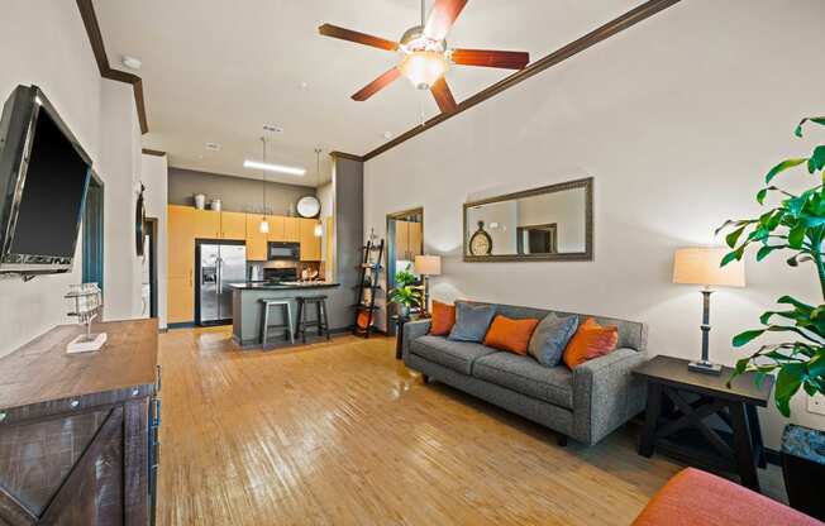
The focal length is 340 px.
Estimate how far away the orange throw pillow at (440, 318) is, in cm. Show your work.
Endpoints: (440, 301), (440, 336)
True size ≈ 39.0 cm
Size in pixels = 336 - 301 = 35 px
Distance from the camera = focal length · true size / size in pixels = 340 · 39.0 / 35 = 378.9 cm
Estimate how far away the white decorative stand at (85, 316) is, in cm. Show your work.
Endpoints: (86, 283), (87, 352)
True size ≈ 34.9 cm
Size in pixels = √((87 - 86)² + (352 - 283)²) = 69 px
Distance from the camera = focal length · true size / size in pixels = 340 · 34.9 / 69 = 172.0 cm
